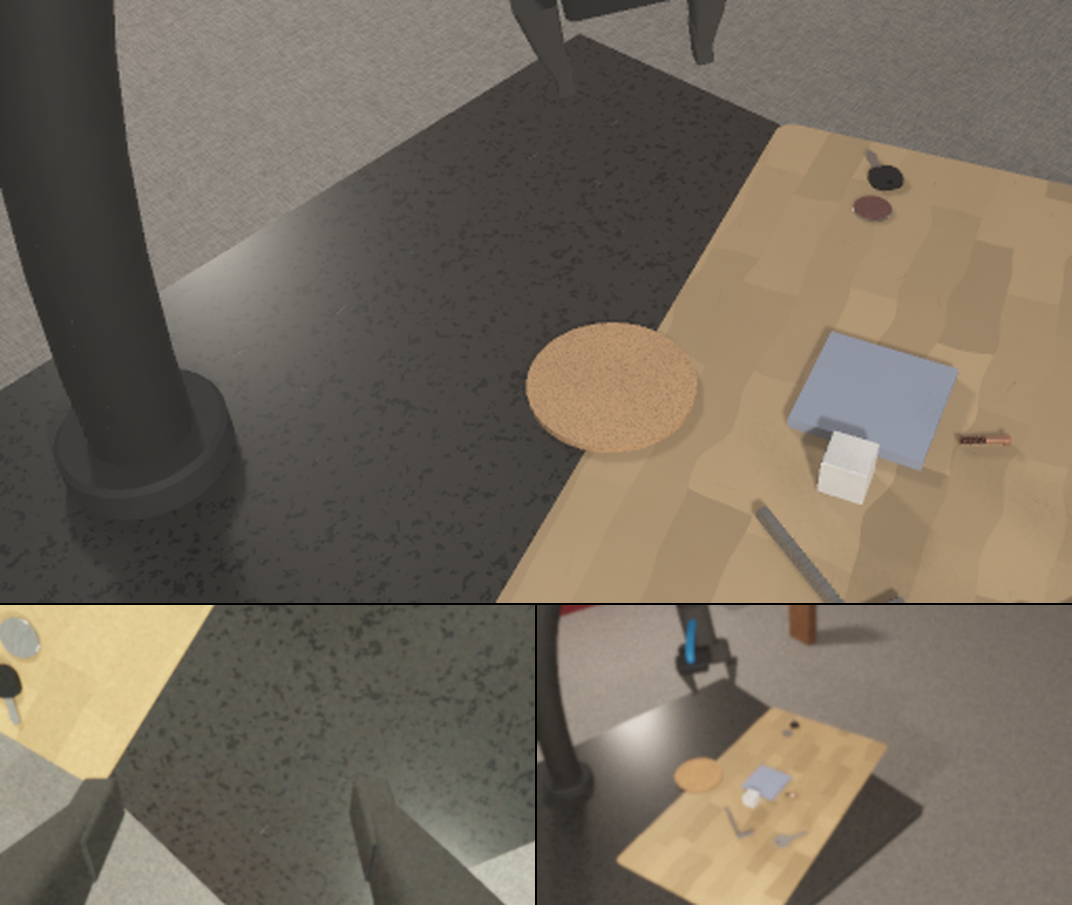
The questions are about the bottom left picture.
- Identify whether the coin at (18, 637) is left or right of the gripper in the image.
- left
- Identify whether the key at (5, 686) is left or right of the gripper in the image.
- left
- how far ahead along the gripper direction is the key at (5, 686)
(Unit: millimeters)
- roughly 124 millimeters
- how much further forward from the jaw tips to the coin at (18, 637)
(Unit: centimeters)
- roughly 12.7 centimeters
